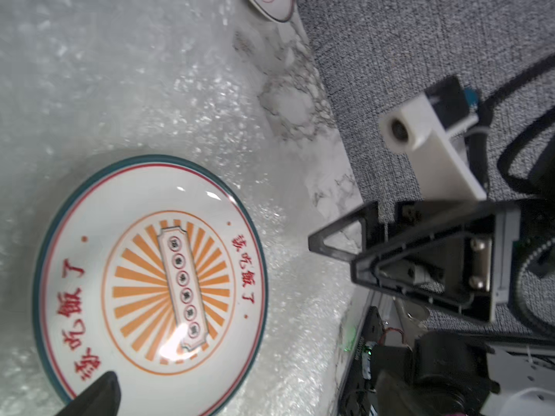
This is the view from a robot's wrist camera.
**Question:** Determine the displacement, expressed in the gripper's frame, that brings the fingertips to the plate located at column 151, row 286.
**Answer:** 2.5 inches left, 1.0 inches down, 3.4 inches forward

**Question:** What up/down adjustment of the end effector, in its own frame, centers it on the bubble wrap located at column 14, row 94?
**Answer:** 3.5 inches up

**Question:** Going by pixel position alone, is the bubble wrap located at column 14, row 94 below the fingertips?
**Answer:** No

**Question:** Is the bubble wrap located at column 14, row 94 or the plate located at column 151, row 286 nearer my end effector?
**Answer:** The plate

